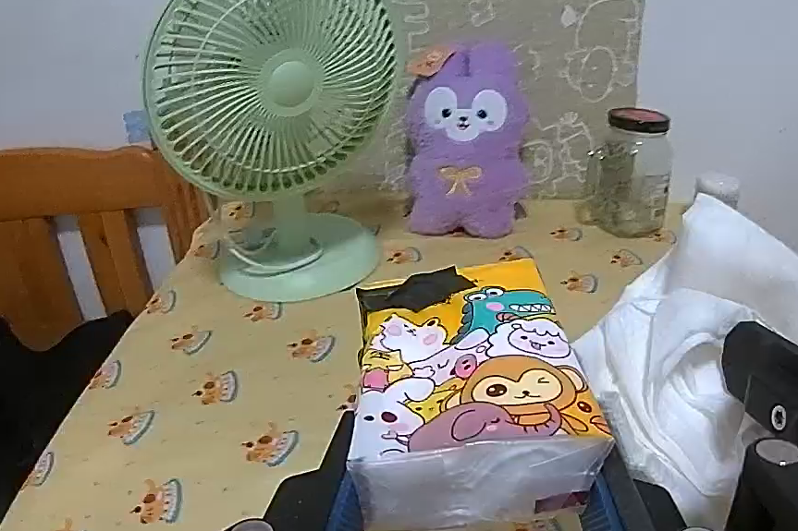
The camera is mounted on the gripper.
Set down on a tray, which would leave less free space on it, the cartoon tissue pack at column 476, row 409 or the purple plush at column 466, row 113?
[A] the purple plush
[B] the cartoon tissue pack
[A]
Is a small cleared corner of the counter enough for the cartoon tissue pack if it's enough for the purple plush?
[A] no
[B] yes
[B]
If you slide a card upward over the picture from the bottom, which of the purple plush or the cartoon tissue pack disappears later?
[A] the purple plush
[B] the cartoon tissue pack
[A]
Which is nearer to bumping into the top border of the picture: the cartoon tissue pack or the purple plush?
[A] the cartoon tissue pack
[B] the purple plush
[B]
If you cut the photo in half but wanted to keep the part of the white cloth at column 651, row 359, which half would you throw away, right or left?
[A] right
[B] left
[B]
